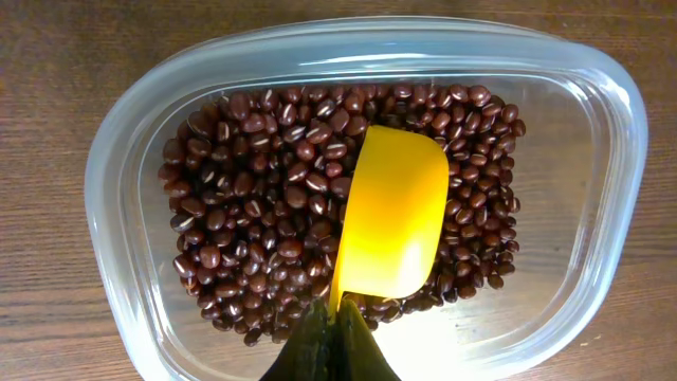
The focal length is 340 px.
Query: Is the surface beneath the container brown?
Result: Yes, it is brown.
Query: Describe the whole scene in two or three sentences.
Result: A clear plastic container with rounded corners sits on a brown, wood-grained surface. Inside it is a layer of small, shiny, dark red-brown beans with a yellow scoop-like tool over them. Dark gripper fingers reach in from the bottom edge of the photo, at the narrow end of the yellow tool.
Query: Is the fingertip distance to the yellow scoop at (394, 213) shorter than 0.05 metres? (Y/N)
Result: Y
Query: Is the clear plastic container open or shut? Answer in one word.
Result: Open
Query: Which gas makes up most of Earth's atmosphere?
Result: Nitrogen
